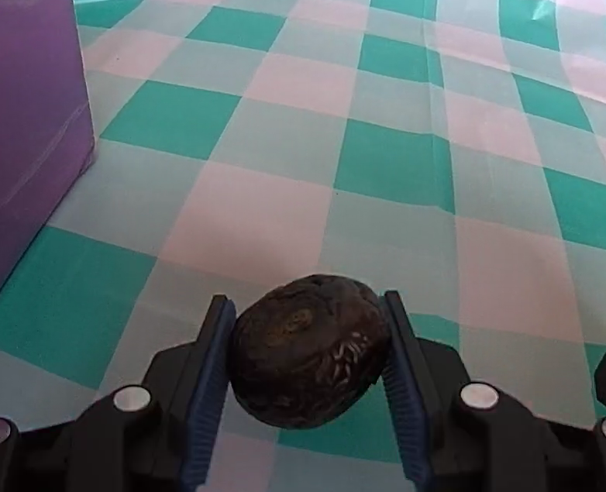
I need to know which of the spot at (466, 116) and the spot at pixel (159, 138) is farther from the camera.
the spot at (466, 116)
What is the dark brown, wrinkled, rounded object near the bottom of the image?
A wrinkled dark fruit
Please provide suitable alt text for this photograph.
A gripper holds a wrinkled dark fruit above a green, white and pink checked tablecloth.
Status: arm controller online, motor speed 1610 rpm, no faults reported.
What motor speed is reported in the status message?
1610 rpm
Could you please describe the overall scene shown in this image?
Two dark gripper fingers hold a wrinkled, dark brown fruit. Beneath it is a surface covered with a checked cloth in green, pale grey and pink. Part of a purple object is visible at the left edge.
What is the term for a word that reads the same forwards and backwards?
A word that reads the same forwards and backwards is called a palindrome.
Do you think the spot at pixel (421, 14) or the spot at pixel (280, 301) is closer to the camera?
the spot at pixel (280, 301)
